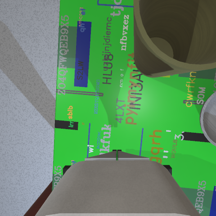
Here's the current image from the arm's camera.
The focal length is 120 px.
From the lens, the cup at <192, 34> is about 11 centimeters away.
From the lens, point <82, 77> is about 17 centimeters away.
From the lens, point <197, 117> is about 15 centimeters away.
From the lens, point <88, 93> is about 17 centimeters away.
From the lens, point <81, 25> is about 16 centimeters away.
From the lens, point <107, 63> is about 16 centimeters away.
